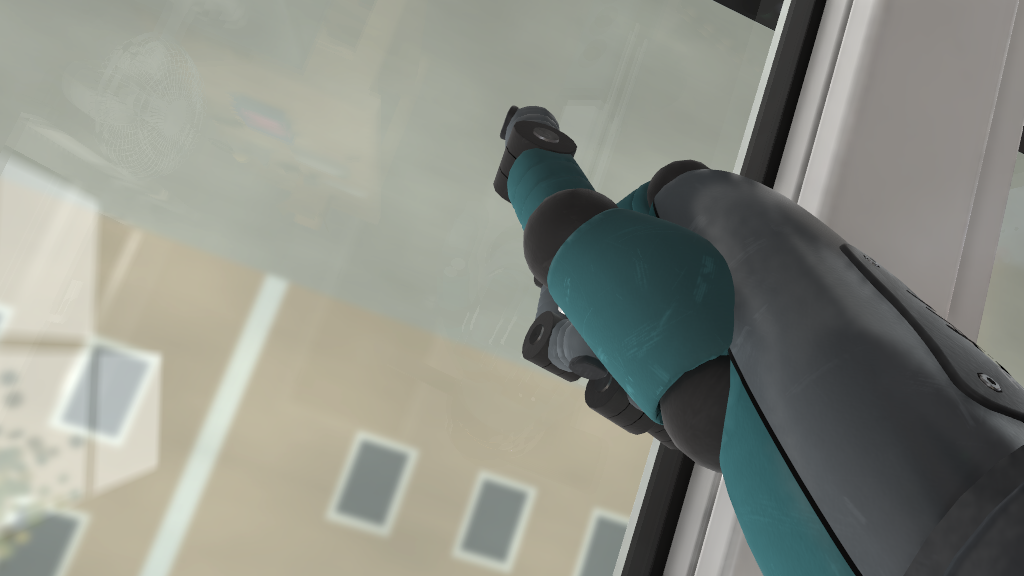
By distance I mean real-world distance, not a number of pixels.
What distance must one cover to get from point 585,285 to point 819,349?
0.135ft

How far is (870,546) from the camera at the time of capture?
0.07 metres

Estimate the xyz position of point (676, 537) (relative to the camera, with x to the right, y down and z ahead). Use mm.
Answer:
(61, 93, 229)

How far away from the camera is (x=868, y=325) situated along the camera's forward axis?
84mm

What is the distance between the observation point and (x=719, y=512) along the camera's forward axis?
21.0cm

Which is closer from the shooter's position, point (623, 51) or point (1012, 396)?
point (1012, 396)

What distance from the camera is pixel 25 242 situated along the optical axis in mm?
1661

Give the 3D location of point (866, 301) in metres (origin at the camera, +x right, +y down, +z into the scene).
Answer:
(0.052, 0.002, 0.089)

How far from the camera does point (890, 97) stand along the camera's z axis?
226 millimetres

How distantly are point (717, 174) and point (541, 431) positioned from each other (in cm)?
184.4

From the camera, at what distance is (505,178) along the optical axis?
0.499ft

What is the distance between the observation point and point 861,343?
0.08 m

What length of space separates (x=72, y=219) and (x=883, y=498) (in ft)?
6.76

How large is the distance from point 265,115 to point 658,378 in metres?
1.96

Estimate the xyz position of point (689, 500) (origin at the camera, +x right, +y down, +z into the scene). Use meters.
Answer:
(0.067, 0.080, 0.229)

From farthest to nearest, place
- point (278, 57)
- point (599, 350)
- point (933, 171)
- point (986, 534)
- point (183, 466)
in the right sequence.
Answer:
point (278, 57), point (183, 466), point (933, 171), point (599, 350), point (986, 534)

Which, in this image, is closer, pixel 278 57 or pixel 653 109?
pixel 278 57

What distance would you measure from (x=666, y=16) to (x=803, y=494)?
2340 mm

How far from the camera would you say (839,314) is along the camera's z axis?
0.282 ft

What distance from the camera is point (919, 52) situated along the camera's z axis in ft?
0.76

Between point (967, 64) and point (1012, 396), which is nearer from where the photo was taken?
point (1012, 396)

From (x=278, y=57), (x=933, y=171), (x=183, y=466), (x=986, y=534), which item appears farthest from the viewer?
(x=278, y=57)

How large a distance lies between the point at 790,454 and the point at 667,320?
2.8 centimetres
